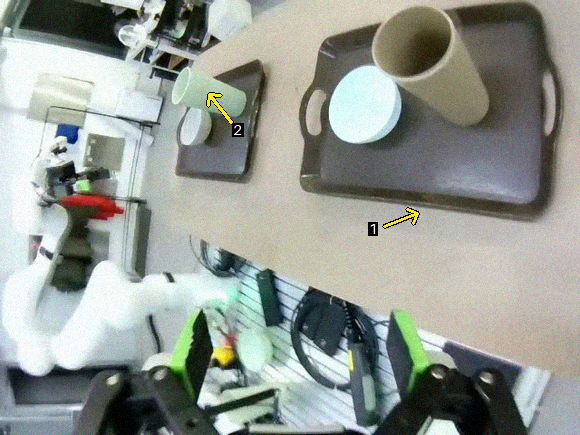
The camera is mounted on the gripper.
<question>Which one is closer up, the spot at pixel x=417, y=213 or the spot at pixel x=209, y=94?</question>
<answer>the spot at pixel x=417, y=213</answer>
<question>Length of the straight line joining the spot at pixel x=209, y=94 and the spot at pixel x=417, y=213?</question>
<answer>50.2 cm</answer>
